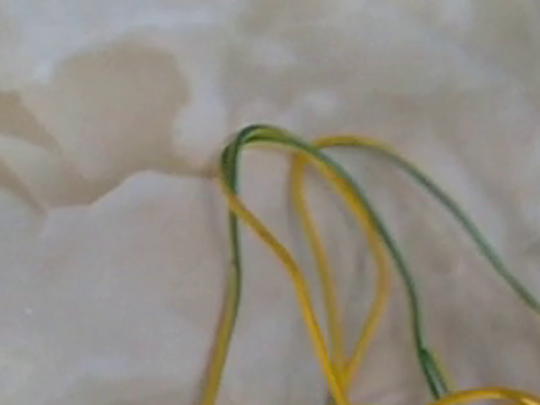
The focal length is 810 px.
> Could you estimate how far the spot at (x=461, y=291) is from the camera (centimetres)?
17.5 centimetres
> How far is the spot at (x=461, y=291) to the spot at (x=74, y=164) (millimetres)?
88 millimetres
